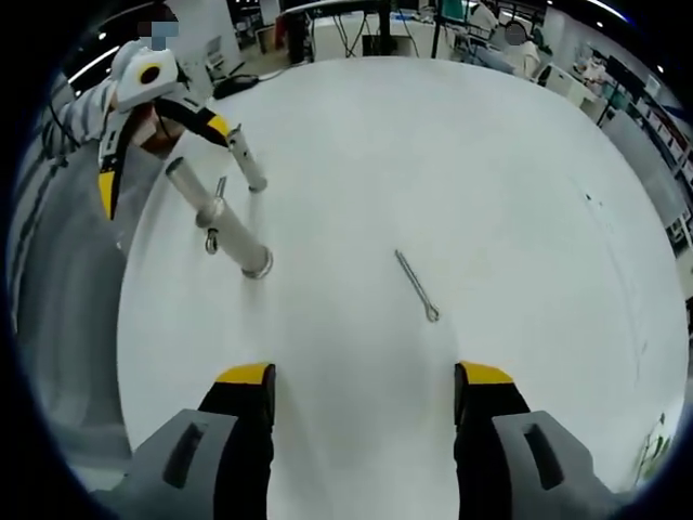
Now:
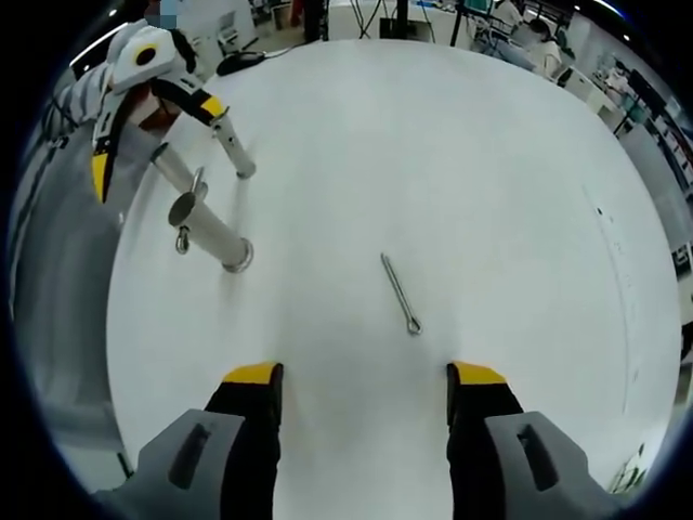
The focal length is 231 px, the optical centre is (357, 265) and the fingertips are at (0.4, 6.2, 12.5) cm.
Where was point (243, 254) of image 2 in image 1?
[263, 260]
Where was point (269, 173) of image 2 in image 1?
[279, 186]
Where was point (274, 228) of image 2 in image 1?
[291, 235]
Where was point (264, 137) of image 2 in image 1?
[271, 154]
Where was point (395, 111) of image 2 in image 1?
[390, 122]
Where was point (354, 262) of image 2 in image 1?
[370, 260]
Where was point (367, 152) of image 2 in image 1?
[369, 161]
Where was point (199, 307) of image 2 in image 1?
[220, 314]
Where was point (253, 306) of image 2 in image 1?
[276, 309]
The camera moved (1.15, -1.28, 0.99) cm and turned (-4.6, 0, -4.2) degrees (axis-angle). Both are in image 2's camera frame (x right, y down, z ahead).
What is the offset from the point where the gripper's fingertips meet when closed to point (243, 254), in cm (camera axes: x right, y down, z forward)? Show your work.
In image 1: (263, 260)
Lens distortion: too large to triangulate
Estimated depth ≈ 13.8 cm
Right of the camera ≈ -7.5 cm
Down from the camera ≈ -0.7 cm
From the fingertips = (right, down, depth) - fingertips = (-7.5, -0.7, 13.8) - (0.4, 6.2, 12.5) = (-7.9, -6.9, 1.3) cm
Between the fingers? no
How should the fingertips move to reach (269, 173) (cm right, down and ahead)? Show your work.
In image 1: (279, 186)
Lens distortion: too large to triangulate
Estimated depth ≈ 17.0 cm
Right of the camera ≈ -7.3 cm
Down from the camera ≈ -7.6 cm
From the fingertips = (right, down, depth) - fingertips = (-7.3, -7.6, 17.0) - (0.4, 6.2, 12.5) = (-7.7, -13.8, 4.5) cm
Between the fingers? no
